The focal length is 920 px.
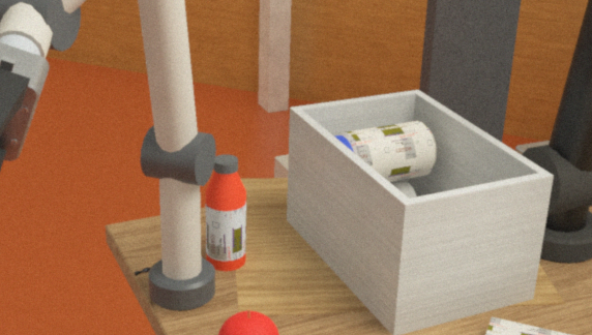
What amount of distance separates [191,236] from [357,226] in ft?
0.64

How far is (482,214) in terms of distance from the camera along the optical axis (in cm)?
103.3

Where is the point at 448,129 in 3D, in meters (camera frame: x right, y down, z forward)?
(0.204, -0.051, 1.224)

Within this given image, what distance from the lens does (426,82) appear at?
259.5 cm

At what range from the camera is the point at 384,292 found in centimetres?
105.5

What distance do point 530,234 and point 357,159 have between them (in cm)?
22.3

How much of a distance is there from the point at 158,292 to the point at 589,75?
57.6 centimetres

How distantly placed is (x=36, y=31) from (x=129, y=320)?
6.291 ft

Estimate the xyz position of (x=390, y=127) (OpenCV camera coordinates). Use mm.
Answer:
(126, -53, 1219)

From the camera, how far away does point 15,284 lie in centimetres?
279.1

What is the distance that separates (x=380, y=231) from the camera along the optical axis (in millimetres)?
1041

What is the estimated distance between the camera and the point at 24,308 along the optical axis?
8.791ft

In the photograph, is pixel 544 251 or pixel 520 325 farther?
pixel 544 251

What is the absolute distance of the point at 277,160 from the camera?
2.52 meters

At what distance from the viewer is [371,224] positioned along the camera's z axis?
106.0cm

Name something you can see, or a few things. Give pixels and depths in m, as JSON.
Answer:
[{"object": "jar", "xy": [394, 149], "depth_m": 1.196}, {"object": "bottle", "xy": [226, 216], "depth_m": 1.136}]
